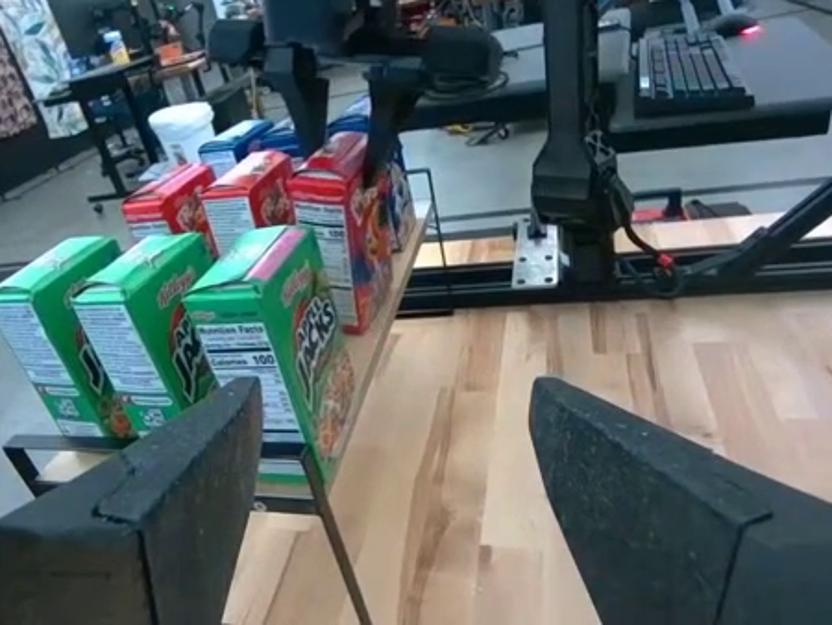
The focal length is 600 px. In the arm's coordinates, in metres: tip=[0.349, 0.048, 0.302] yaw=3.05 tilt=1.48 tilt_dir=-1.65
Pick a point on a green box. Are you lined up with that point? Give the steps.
Green box: at (28, 300)
Spot straight below the gripper: below the picture
Gap right in the picture: about -0.193 m
Gap up in the picture: about 0.200 m
Picture right, in the arm's axes = (cos(yaw), sin(yaw)) = (cos(3.05), sin(3.05)) = (-0.996, 0.091)
Picture up, in the arm's axes = (-sin(yaw), cos(yaw)) = (-0.091, -0.996)
Move = gap right * picture right + gap up * picture up = -0.193 * (-0.996, 0.091) + 0.200 * (-0.091, -0.996) = (0.174, -0.217) m
Target = tip + move = (0.349, 0.048) + (0.174, -0.217) = (0.523, -0.169) m
Distance to move = sqrt(0.174^2 + (-0.217)^2) = 0.278 m
Lined up (within 0.02 m)? 0.278 >= 0.02, so no
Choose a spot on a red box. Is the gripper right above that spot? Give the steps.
Red box: at (246, 198)
Spot straight below the gripper: below the picture
Gap right in the picture: about -0.084 m
Gap up in the picture: about 0.300 m
Picture right, in the arm's axes = (cos(yaw), sin(yaw)) = (cos(3.05), sin(3.05)) = (-0.996, 0.091)
Picture up, in the arm's axes = (-sin(yaw), cos(yaw)) = (-0.091, -0.996)
Move = gap right * picture right + gap up * picture up = -0.084 * (-0.996, 0.091) + 0.300 * (-0.091, -0.996) = (0.056, -0.306) m
Target = tip + move = (0.349, 0.048) + (0.056, -0.306) = (0.405, -0.258) m
Distance to move = sqrt(0.056^2 + (-0.306)^2) = 0.311 m
Lined up (within 0.02 m)? 0.311 >= 0.02, so no
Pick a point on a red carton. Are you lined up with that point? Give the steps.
Red carton: at (341, 209)
Spot straight below the gripper: below the picture
Gap right in the picture: about -0.021 m
Gap up in the picture: about 0.260 m
Picture right, in the arm's axes = (cos(yaw), sin(yaw)) = (cos(3.05), sin(3.05)) = (-0.996, 0.091)
Picture up, in the arm's axes = (-sin(yaw), cos(yaw)) = (-0.091, -0.996)
Move = gap right * picture right + gap up * picture up = -0.021 * (-0.996, 0.091) + 0.260 * (-0.091, -0.996) = (-0.003, -0.261) m
Target = tip + move = (0.349, 0.048) + (-0.003, -0.261) = (0.346, -0.213) m
Distance to move = sqrt((-0.003)^2 + (-0.261)^2) = 0.261 m
Lined up (within 0.02 m)? 0.261 >= 0.02, so no
